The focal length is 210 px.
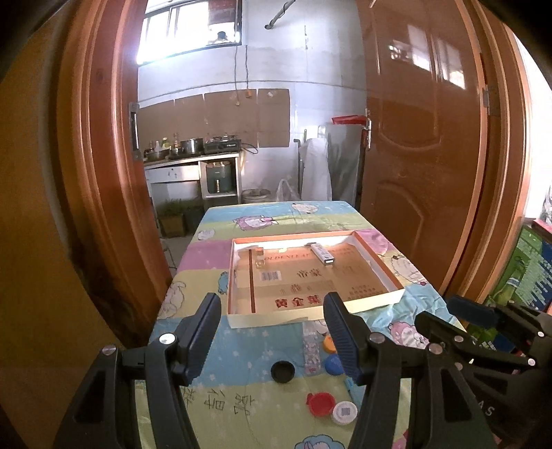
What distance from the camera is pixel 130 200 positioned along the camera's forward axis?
26.5 centimetres

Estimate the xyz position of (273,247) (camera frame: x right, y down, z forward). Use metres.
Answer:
(-0.002, 0.014, 0.494)

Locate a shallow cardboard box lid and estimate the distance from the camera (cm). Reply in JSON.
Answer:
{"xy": [380, 266], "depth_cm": 39.3}

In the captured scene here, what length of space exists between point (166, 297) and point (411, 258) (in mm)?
883

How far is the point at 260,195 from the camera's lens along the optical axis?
2.083 m

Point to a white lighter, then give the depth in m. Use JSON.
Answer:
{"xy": [323, 256], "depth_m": 0.438}

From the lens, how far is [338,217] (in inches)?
26.01

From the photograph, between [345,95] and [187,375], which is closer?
[187,375]

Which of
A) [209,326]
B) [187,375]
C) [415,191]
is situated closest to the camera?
[187,375]

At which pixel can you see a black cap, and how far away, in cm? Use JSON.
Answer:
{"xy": [282, 371], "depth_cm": 22.9}

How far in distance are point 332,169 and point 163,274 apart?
1.797 m

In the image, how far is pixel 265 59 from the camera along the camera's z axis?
1.609 m

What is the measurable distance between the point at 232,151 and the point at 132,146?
1.497 metres

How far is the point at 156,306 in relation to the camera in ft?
1.080

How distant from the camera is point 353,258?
0.450 metres

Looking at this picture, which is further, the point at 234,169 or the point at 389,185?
the point at 234,169

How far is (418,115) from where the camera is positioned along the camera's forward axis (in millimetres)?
573

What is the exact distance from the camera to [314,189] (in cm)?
159.1

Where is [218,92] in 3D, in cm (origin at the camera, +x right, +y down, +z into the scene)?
(-56.9, -154.1, 174.6)

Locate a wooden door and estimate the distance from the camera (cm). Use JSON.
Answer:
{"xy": [424, 155], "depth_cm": 60.3}

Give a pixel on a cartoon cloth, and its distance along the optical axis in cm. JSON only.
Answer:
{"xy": [214, 256], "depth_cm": 47.6}

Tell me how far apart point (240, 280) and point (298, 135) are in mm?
2077

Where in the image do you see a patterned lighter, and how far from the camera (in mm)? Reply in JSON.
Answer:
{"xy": [311, 352], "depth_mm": 243}
